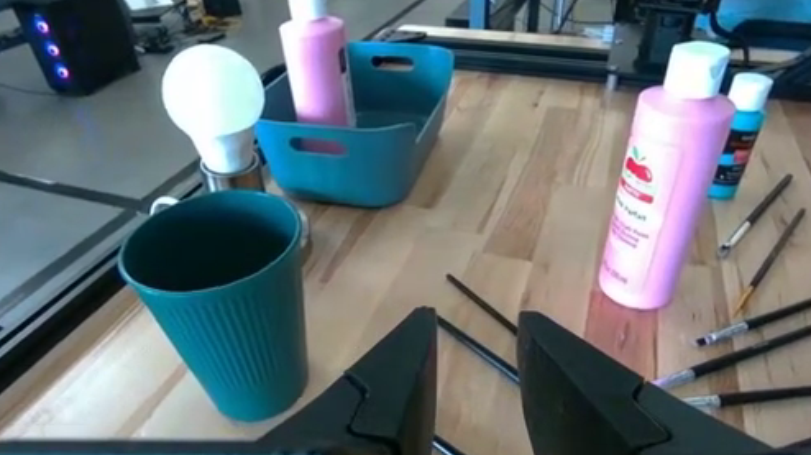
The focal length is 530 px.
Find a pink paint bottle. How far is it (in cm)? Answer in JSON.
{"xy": [682, 120], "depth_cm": 26.9}
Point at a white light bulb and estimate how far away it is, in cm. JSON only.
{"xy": [210, 79], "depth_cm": 30.6}
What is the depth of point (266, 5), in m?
4.295
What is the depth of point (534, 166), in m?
0.502
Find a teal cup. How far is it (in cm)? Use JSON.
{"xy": [210, 255], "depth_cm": 28.5}
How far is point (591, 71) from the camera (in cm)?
66.9
